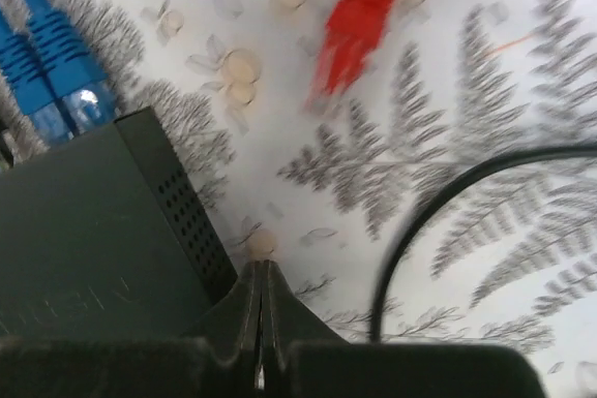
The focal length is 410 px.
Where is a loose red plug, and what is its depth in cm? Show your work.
Pixel: (359, 23)
Endpoints: (325, 24), (379, 43)
Size in pixels = sqrt((379 - 325)^2 + (43 - 24)^2) = 57 px
Actual size ≈ 1.5 cm
Distance from the camera = focal length * actual size / size in pixels = 410 * 1.5 / 57 = 10.8 cm
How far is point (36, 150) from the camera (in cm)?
14.7
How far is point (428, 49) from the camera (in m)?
0.111
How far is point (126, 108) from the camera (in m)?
0.135
